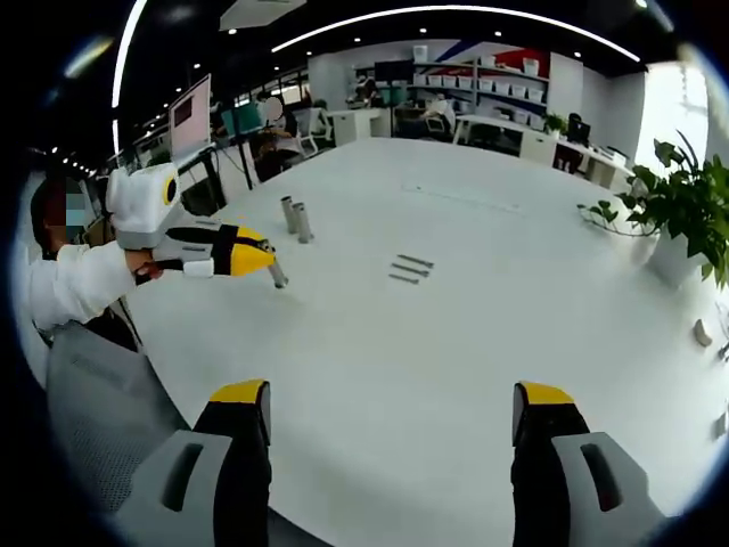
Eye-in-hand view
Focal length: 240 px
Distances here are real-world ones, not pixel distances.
* **line length the spot at pixel x=463, y=280 to the spot at pixel x=546, y=217:** 12.6 inches
* **the spot at pixel x=508, y=127 farther than the spot at pixel x=254, y=241 by:** 77.4 inches
* **the spot at pixel x=553, y=137 observed depth:** 80.0 inches
* **the spot at pixel x=508, y=285 camera distance:** 11.3 inches
* **closer: the spot at pixel x=546, y=217 or the spot at pixel x=334, y=268:** the spot at pixel x=334, y=268
* **depth of the spot at pixel x=463, y=280:** 11.7 inches
